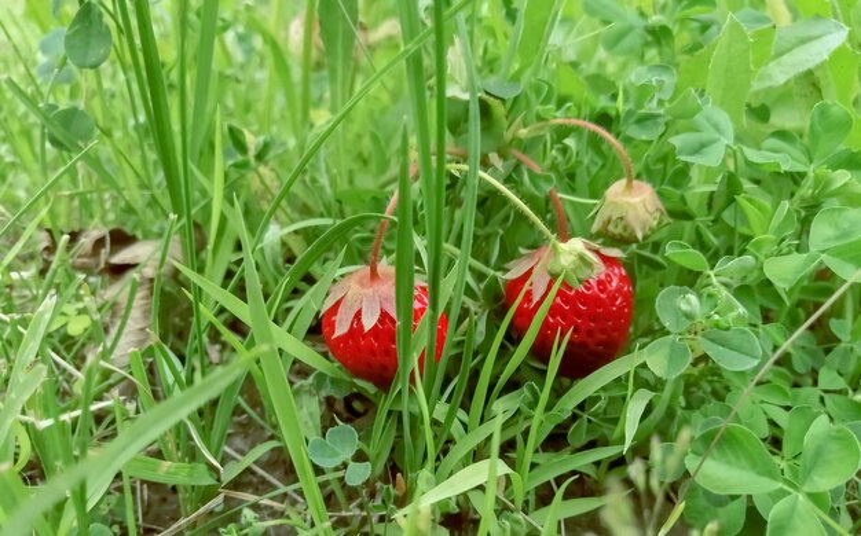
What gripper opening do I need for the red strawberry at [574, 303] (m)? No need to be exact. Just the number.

0.03

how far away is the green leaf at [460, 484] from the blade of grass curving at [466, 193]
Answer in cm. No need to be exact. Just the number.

6

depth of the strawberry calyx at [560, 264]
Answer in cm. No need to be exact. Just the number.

33

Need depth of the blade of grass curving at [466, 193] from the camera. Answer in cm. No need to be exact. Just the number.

31

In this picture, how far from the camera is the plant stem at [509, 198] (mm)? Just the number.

331

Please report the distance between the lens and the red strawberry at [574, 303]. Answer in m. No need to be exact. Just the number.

0.34

